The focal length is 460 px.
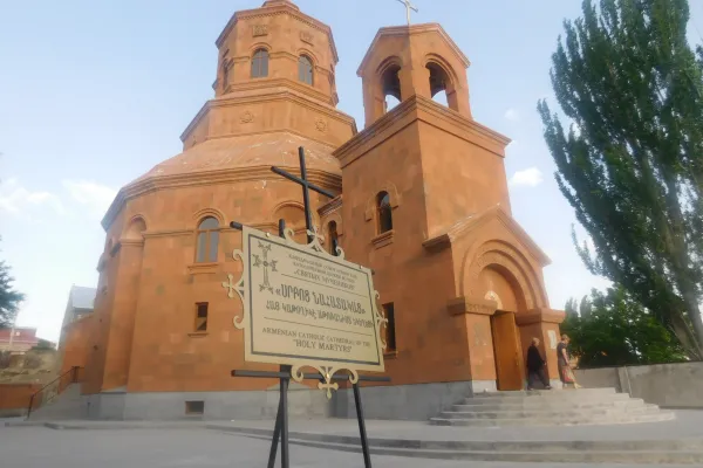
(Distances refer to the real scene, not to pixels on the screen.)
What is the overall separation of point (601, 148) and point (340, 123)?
37.6 feet

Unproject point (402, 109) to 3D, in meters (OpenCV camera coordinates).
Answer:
(1.44, -3.53, 13.02)

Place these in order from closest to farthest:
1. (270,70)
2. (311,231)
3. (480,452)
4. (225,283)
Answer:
(225,283), (311,231), (480,452), (270,70)

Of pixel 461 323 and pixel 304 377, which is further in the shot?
pixel 461 323

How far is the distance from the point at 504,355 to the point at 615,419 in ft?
11.8

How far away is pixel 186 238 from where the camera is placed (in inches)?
632

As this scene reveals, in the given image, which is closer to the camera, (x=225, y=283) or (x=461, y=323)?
(x=225, y=283)

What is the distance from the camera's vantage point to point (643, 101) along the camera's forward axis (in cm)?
1375

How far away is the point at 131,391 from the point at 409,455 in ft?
36.0

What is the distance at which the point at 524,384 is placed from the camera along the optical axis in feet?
38.0

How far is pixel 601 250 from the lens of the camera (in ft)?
47.9

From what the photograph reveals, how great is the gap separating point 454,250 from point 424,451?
215 inches

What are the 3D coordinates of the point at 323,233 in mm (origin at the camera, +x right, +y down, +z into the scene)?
(-951, -20, 15914)

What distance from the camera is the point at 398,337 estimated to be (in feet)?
39.0

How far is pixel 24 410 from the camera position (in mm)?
23578

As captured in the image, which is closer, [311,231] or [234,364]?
[311,231]

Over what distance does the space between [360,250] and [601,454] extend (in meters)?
8.87

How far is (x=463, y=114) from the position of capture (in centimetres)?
1445

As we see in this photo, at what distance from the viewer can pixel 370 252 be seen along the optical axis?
13375mm

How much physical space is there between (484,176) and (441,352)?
232 inches

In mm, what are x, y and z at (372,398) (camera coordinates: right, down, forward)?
(533, 4281, 11977)

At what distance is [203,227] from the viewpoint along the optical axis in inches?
642

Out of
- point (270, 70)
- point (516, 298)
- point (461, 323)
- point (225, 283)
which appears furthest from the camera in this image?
point (270, 70)
